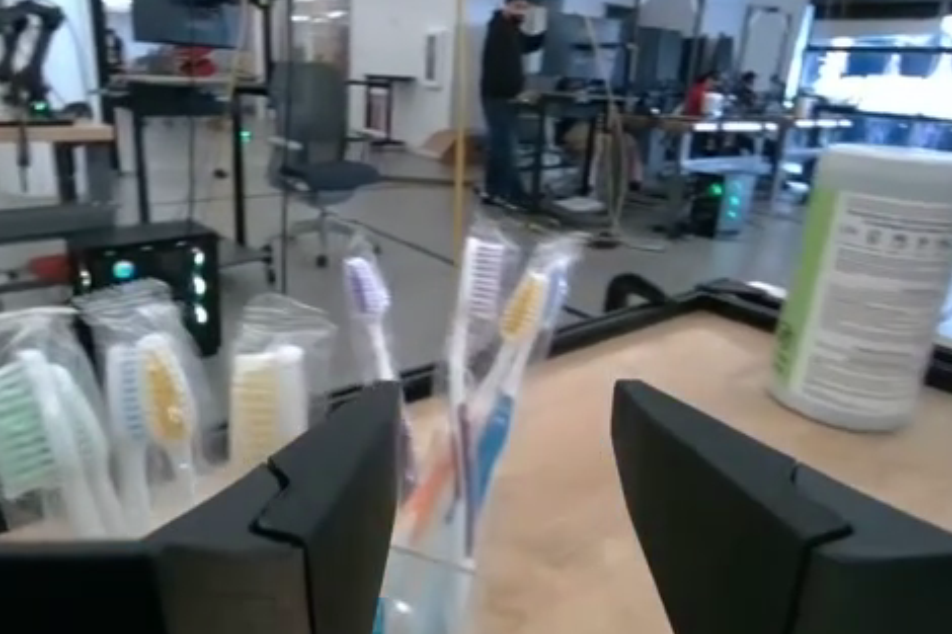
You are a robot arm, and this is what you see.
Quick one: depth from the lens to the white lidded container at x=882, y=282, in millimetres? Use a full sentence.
The white lidded container at x=882, y=282 is at a depth of 473 mm.
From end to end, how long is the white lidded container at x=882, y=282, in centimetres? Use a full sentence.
In the real world, the longest dimension of the white lidded container at x=882, y=282 is about 21.3 cm.
